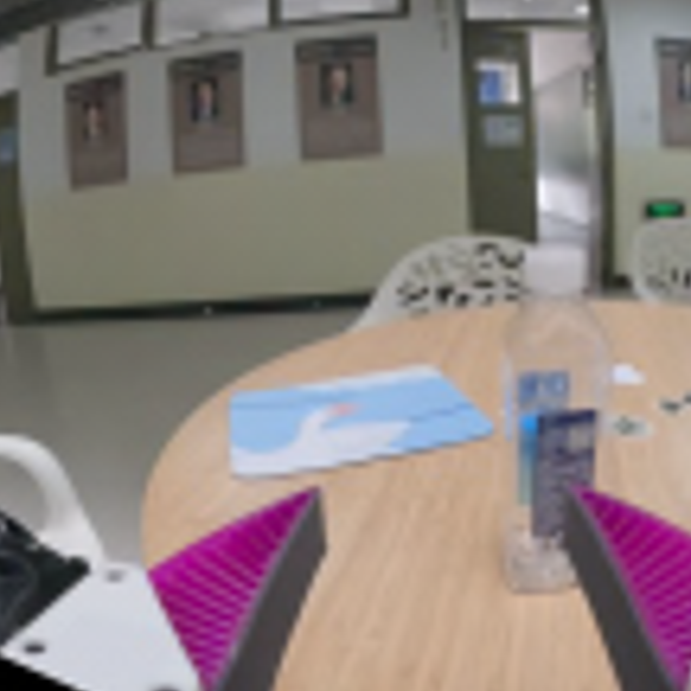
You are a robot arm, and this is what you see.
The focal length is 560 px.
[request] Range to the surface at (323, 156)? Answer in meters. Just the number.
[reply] 4.02
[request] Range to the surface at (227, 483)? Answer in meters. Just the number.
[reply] 0.51
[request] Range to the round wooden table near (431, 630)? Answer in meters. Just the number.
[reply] 0.31
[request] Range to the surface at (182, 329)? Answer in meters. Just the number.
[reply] 4.28
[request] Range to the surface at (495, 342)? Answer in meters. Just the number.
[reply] 0.82
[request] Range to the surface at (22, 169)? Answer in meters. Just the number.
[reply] 4.27
